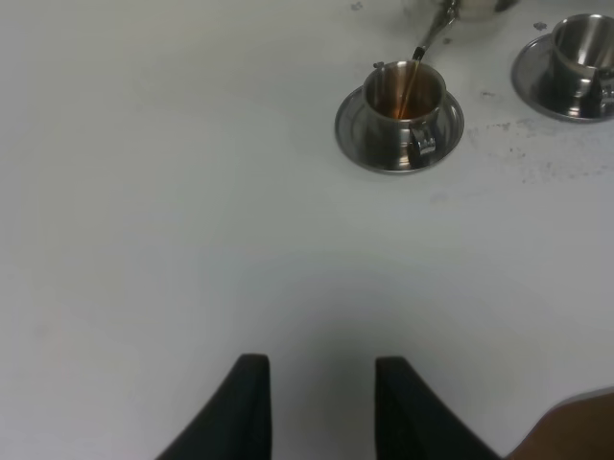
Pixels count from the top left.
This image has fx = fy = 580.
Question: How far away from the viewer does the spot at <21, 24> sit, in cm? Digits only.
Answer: 56.9

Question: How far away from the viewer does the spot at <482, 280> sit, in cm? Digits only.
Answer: 37.9

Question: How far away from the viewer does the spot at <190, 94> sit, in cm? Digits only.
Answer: 49.7

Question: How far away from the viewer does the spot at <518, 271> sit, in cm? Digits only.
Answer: 38.0

